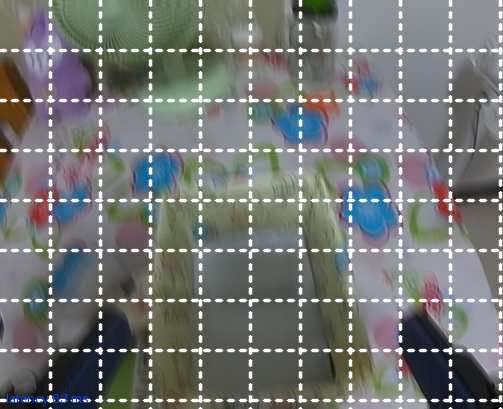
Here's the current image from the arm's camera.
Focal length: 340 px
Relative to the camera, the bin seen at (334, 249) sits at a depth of 26.4 cm.
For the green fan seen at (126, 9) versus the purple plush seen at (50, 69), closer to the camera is the green fan.
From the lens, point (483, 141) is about 93.2 cm away.
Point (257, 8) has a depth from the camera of 55.7 cm.
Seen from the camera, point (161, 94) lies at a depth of 53.6 cm.
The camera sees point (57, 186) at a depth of 46.8 cm.
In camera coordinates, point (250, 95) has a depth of 54.2 cm.
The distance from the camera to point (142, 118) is 53.6 cm.
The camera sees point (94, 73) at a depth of 61.1 cm.
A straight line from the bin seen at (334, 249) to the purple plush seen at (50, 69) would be 55.3 cm long.
